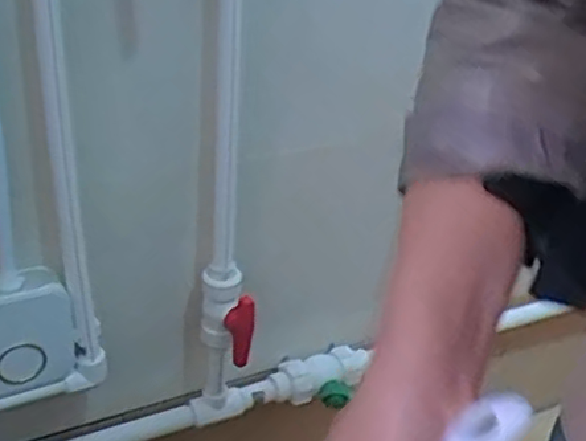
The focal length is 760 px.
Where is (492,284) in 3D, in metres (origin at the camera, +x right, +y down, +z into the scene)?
(0.095, 0.030, 0.371)

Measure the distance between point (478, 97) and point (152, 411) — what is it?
23.73 inches

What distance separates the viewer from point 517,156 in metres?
0.364

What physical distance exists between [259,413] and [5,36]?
1.711 feet

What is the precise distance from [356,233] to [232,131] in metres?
0.315

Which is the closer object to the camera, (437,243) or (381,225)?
(437,243)

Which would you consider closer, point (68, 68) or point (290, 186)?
point (68, 68)

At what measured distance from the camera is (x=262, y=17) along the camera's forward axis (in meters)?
0.703

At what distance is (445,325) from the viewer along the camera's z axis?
36.2 centimetres

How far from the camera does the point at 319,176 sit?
3.009 feet

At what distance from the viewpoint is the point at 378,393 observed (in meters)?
0.360

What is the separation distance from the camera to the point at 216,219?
0.752 metres

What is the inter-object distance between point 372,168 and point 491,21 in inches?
23.35

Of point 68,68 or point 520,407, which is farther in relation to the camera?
point 68,68

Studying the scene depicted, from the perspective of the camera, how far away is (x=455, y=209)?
369 millimetres

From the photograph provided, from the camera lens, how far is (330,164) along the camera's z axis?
918mm

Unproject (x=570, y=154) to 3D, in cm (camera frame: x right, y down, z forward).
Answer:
(13.3, -3.2, 37.4)

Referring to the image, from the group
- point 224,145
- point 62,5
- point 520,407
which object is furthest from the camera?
point 224,145

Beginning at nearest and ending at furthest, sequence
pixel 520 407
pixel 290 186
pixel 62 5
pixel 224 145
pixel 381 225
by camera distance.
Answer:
pixel 520 407 → pixel 62 5 → pixel 224 145 → pixel 290 186 → pixel 381 225

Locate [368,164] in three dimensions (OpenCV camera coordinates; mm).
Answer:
(93, -69, 955)

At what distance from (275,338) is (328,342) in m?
0.083

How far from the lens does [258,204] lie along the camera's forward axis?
2.856ft

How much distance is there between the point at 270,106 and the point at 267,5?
0.349ft
